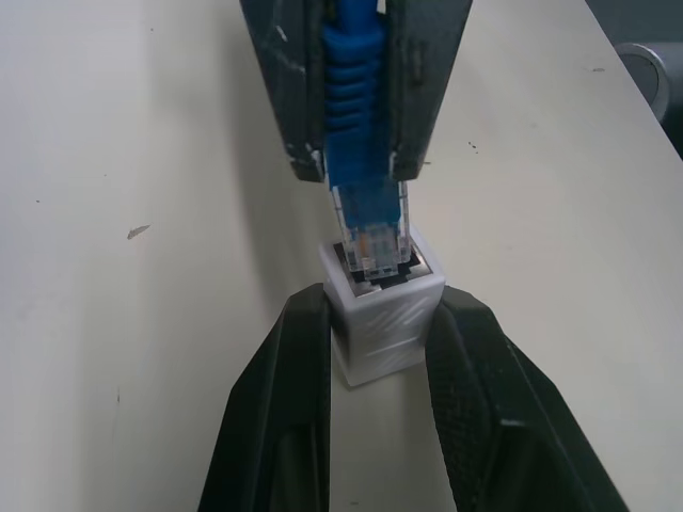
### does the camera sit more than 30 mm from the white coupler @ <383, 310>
Yes

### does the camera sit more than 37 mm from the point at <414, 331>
Yes

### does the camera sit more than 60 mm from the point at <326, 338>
Yes

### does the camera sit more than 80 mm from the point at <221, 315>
Yes

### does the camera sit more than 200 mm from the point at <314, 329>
No

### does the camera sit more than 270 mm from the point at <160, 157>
No

